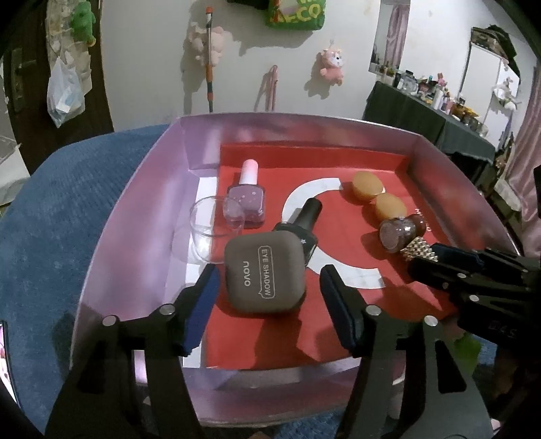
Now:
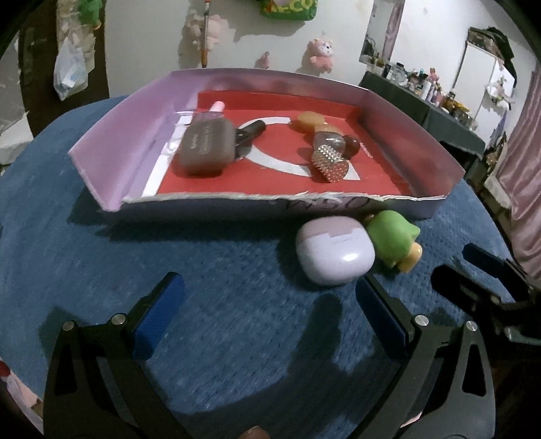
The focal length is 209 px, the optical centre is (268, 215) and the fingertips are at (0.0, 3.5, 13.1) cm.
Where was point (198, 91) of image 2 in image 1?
[218, 141]
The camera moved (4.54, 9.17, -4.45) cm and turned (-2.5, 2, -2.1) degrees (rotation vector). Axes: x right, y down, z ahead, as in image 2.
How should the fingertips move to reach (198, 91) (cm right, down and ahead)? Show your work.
Same point in image 1: (218, 141)
Lens distortion: too large to triangulate
Estimated depth ≈ 25.3 cm
Right of the camera ≈ -10.2 cm
Down from the camera ≈ -18.1 cm
From the fingertips = (right, down, depth) - fingertips = (-10.2, -18.1, 25.3) - (0.0, 3.5, 13.1) = (-10.2, -21.6, 12.2) cm
Is that point where the fingertips would close? no
